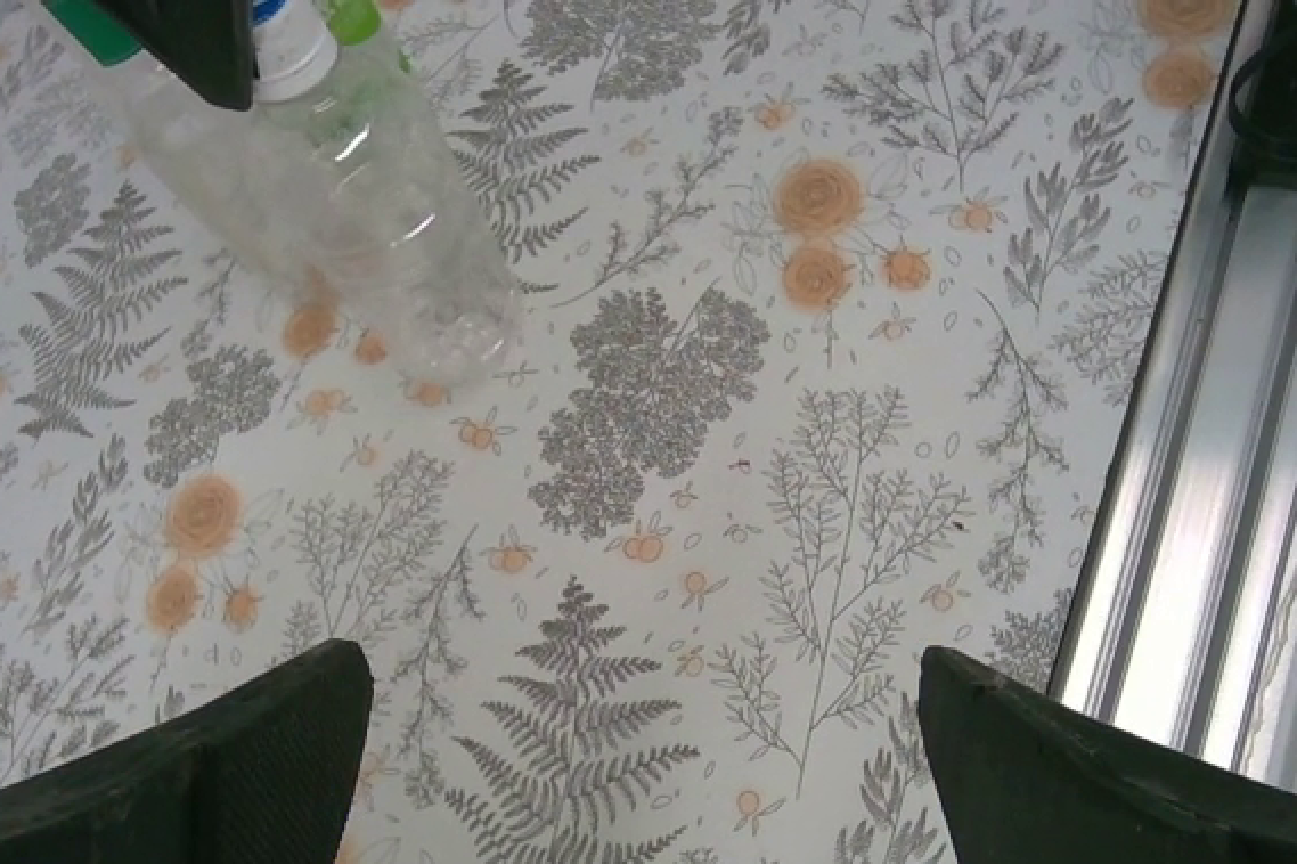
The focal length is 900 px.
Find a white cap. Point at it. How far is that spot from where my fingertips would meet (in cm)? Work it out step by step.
Where the fingertips would meet: at (639, 661), depth ~ 14.9 cm
White cap: at (299, 51), depth ~ 25.8 cm
Forward = object depth - fingertip depth = 25.8 - 14.9 = 10.9 cm
Right of the fingertips ~ -9.8 cm
Down from the fingertips ~ -16.4 cm
Distance = sqrt(forward**2 + right**2 + down**2) = sqrt(10.9**2 + (-9.8)**2 + (-16.4)**2) = 22.0 cm
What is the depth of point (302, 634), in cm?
40.0
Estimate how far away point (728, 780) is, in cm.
34.2
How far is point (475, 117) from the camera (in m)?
0.462
